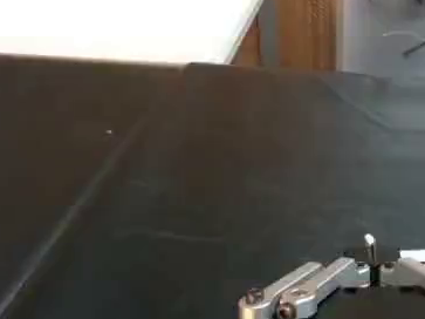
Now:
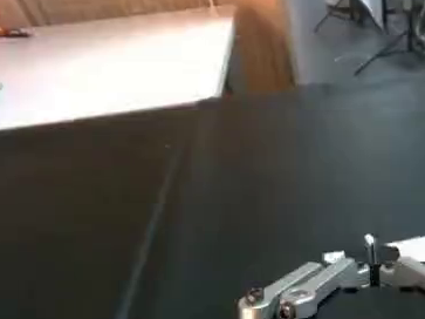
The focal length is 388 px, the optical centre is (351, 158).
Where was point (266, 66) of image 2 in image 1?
[305, 27]
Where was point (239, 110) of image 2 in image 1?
[241, 90]
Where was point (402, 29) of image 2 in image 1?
out of view
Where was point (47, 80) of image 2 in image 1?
out of view
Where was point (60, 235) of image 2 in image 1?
out of view
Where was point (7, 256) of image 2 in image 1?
out of view
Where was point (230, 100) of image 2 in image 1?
[233, 69]
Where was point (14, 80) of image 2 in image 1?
out of view
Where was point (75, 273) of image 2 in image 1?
out of view
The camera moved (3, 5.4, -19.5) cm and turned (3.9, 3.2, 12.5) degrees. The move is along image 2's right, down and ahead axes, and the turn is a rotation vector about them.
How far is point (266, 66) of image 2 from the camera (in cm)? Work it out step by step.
In image 1: (305, 27)
Lens distortion: small
Without the rotation = (305, 27) rotated by (-3.9, -3.2, -12.5) degrees = (260, 70)
Disparity in x = 260 - 266 = -6 px, too small to triangulate
Depth: about 107.3 cm
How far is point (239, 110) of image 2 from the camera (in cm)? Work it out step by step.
In image 1: (241, 90)
Lens distortion: small
Without the rotation = (241, 90) rotated by (-3.9, -3.2, -12.5) degrees = (209, 144)
Disparity in y = 144 - 110 = 34 px
Pixels from centre = 144 - 158 = -14 px
Depth = (focal length * move down - pixels from centre * move ahead) / disparity = (388 * 5.4 - (-14) * (-19.5)) / 34 = (2095.2 - 273) / 34 = 1822.2 / 34 = 53.6 cm
